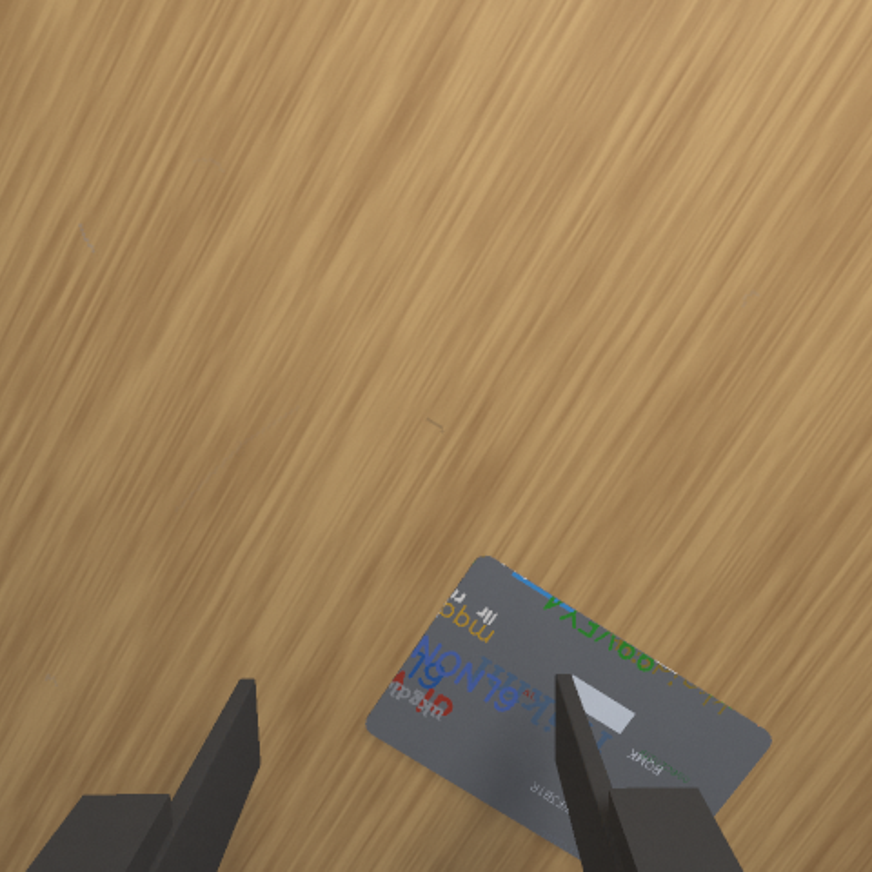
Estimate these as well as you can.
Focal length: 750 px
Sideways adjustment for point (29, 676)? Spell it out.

Left nine centimetres

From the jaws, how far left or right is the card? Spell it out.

Right two centimetres

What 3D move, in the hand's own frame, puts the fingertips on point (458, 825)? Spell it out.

Right one centimetre, down four centimetres, forward two centimetres

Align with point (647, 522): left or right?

Right

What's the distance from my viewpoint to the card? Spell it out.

Eighteen centimetres

